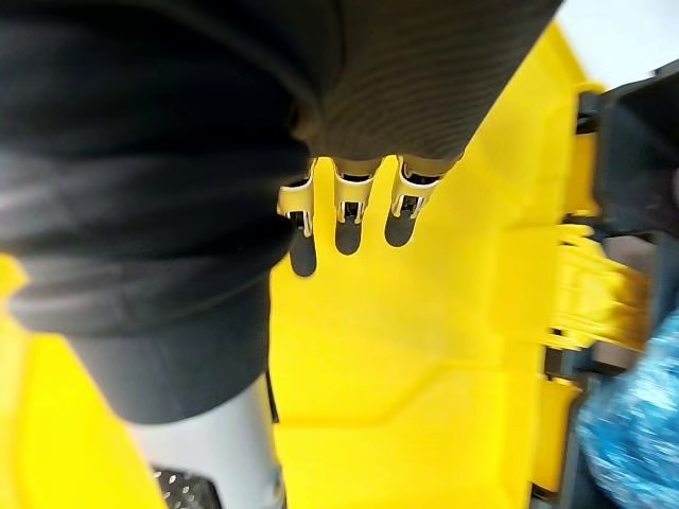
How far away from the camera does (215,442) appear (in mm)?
61

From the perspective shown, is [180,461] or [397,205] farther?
[397,205]

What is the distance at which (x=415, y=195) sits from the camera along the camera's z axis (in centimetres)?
13.2

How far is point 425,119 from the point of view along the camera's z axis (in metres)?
0.066

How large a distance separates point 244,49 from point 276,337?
0.165 metres

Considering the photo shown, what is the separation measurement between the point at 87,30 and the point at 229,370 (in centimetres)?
5.1

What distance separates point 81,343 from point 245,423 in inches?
1.27

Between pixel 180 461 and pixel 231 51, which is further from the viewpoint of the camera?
pixel 180 461

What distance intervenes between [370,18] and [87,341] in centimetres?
6.3

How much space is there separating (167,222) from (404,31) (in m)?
0.043

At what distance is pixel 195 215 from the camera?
0.048m

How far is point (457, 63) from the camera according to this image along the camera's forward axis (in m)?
0.052

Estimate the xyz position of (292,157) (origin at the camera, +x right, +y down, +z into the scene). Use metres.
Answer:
(-0.007, -0.019, 0.056)

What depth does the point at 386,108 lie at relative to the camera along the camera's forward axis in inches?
2.39

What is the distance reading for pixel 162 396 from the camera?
0.055 m

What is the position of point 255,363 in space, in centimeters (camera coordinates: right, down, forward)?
(-1.5, 1.9, 6.3)

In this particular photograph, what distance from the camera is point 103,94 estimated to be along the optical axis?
1.38 inches

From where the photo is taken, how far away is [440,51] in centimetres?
4.9

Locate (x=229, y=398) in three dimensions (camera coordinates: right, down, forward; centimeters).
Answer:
(-1.9, 2.5, 6.0)

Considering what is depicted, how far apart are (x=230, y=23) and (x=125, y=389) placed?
0.057 meters

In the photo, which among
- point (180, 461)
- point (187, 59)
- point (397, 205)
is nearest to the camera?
point (187, 59)

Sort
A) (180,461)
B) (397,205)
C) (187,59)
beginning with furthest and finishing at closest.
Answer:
(397,205) > (180,461) > (187,59)
